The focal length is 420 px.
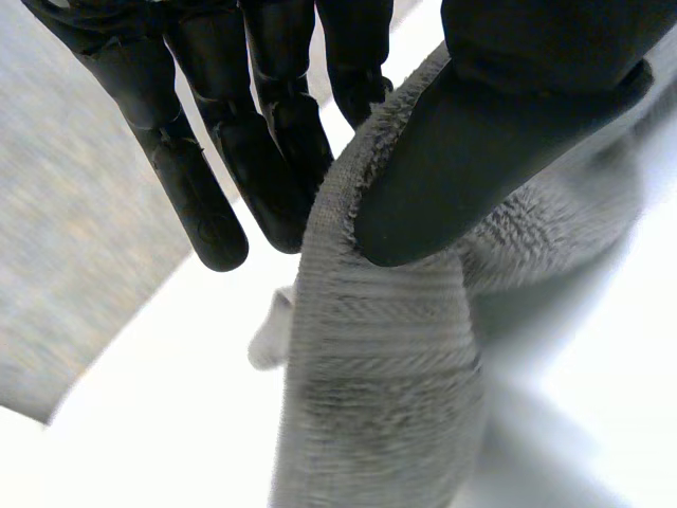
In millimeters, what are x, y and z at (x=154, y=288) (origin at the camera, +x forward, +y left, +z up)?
(661, 295, -49)

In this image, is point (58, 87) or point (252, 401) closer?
point (252, 401)

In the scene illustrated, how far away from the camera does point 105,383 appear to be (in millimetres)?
561

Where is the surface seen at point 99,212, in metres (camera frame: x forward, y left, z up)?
(0.599, 0.348, 0.066)

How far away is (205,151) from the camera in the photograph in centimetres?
65.8

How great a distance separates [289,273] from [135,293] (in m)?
0.333

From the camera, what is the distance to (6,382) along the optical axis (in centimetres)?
58.5

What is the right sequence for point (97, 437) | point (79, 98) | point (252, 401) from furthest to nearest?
point (79, 98), point (97, 437), point (252, 401)

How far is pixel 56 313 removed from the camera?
599 mm

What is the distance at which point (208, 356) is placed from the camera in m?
0.443

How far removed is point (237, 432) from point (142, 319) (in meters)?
0.376

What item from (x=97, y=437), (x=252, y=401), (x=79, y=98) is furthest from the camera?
(x=79, y=98)

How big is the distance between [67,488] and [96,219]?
0.347 m

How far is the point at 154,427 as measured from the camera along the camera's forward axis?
1.353 feet

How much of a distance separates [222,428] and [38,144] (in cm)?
46.7

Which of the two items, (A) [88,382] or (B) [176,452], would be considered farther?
(A) [88,382]

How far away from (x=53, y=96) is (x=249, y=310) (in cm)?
40.0

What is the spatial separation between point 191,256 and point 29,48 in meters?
0.339

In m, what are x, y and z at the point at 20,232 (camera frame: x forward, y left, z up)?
(0.557, 0.432, 0.034)

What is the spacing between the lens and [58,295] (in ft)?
1.953

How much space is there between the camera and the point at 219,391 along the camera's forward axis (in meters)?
0.387

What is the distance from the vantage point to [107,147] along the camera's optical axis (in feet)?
1.926
